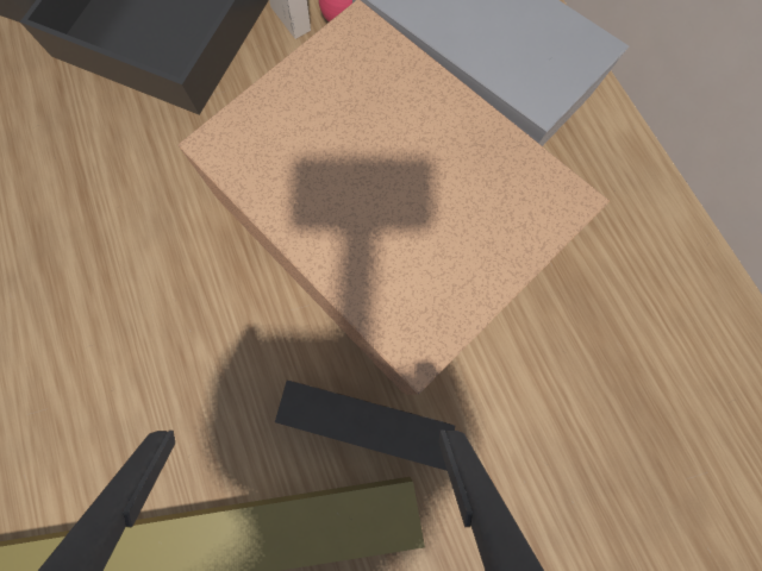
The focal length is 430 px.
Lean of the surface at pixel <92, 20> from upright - 90°
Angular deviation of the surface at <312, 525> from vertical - 90°
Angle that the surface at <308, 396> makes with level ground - 0°
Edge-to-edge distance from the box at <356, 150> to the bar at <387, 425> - 9 millimeters
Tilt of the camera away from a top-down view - 14°
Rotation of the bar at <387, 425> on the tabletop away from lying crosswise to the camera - 13°
